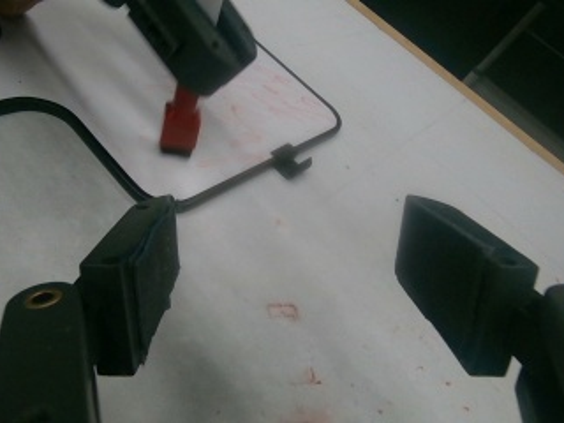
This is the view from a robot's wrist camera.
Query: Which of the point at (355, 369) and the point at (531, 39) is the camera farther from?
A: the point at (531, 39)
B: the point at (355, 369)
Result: A
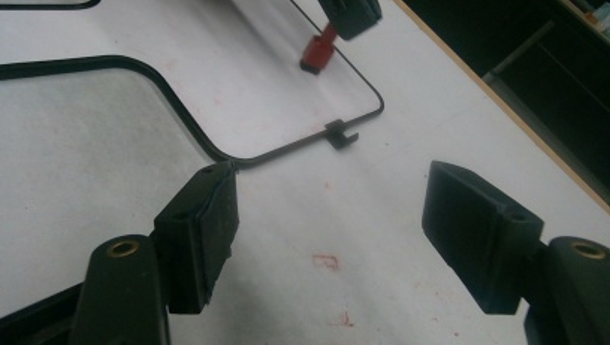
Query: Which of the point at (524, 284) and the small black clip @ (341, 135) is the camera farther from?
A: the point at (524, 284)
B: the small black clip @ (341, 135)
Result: B
